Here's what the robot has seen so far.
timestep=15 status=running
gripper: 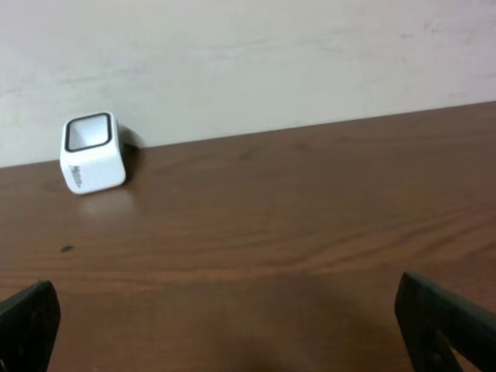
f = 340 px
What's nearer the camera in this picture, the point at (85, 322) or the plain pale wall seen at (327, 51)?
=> point at (85, 322)
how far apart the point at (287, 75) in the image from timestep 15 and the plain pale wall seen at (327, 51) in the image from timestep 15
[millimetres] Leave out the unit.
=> 73
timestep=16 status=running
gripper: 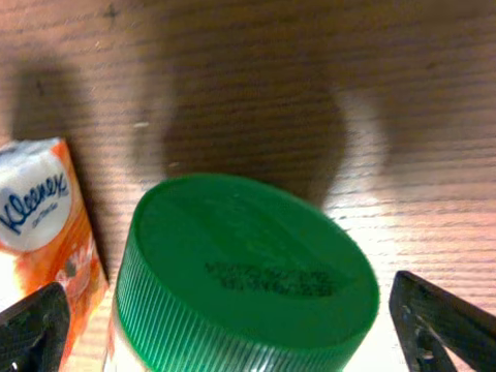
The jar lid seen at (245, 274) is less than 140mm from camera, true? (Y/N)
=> Y
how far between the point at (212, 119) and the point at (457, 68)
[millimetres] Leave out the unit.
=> 73
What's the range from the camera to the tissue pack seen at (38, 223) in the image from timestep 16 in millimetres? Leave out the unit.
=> 98
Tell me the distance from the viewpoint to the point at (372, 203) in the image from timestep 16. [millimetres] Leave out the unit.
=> 119
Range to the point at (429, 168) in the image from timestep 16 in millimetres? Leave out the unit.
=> 112
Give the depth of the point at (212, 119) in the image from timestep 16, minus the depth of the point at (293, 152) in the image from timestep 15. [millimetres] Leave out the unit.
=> -417
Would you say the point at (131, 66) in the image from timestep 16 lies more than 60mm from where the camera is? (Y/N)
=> Y
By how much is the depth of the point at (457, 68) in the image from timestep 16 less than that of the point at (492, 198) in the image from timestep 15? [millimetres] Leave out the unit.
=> 284
